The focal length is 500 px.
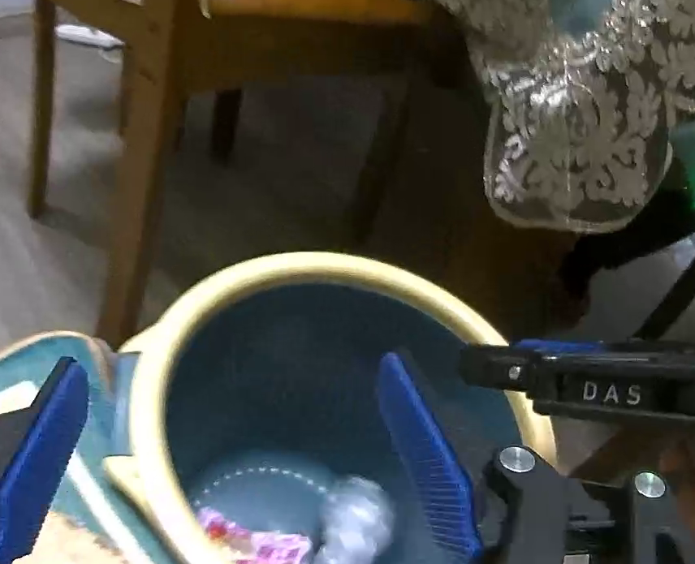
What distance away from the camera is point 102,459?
0.226 metres

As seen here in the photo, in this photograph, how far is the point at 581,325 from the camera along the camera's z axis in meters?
0.861

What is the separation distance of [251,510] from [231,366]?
0.635 ft

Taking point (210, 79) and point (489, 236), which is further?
point (489, 236)

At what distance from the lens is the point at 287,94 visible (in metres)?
1.228

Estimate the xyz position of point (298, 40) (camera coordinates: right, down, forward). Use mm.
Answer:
(-35, -204, 387)

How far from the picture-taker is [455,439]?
0.310 ft

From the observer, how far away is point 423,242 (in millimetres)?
904

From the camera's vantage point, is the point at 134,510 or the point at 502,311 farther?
the point at 502,311

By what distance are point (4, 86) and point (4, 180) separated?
426 mm

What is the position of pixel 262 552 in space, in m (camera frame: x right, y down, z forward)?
(-0.062, 0.238, 0.388)

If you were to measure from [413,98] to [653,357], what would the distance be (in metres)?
0.512

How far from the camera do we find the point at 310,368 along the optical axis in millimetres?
407

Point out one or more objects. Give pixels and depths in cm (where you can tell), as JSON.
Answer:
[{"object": "crumpled clear bag", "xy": [348, 530]}, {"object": "lace-edged tablecloth", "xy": [602, 40]}, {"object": "chair leg", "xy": [147, 154], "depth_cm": 37.2}]

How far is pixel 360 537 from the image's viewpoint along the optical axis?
0.385 metres

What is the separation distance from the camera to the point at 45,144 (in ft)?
1.915

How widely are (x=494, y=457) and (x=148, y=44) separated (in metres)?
0.353

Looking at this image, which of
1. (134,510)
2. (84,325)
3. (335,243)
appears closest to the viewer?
(134,510)
